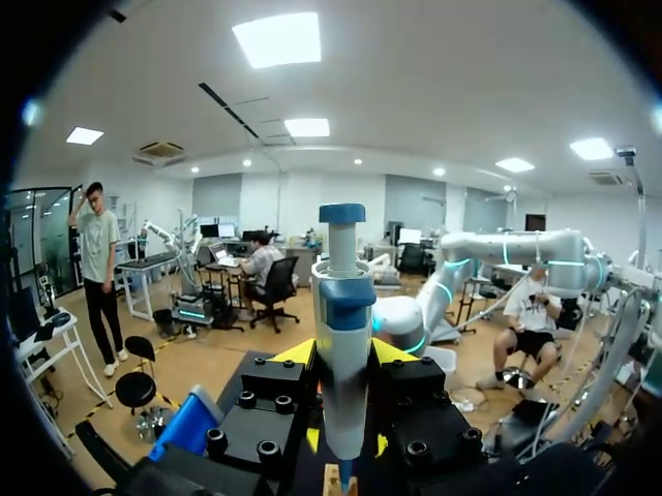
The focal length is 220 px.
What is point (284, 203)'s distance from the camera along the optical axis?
198.06 inches

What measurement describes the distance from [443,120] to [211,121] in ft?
9.754

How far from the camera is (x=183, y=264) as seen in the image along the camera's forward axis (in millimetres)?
2260

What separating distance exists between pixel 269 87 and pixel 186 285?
2.549 meters

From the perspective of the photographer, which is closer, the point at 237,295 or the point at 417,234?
the point at 237,295

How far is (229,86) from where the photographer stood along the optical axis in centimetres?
142.3

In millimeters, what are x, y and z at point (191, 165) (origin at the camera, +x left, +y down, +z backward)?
(3232, -2004, -3641)

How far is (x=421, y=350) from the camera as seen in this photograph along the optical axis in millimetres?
457

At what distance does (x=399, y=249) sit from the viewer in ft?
16.368

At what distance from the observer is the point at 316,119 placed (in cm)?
240.3

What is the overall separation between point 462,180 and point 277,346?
5411 millimetres

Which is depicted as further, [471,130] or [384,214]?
[384,214]

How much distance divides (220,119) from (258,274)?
209.3 centimetres

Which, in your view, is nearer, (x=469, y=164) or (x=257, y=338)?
(x=257, y=338)

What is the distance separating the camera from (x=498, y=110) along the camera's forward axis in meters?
1.477

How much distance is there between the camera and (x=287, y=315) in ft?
8.686

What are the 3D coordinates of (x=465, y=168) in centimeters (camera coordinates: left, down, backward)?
(-255.9, -183.3, -371.5)
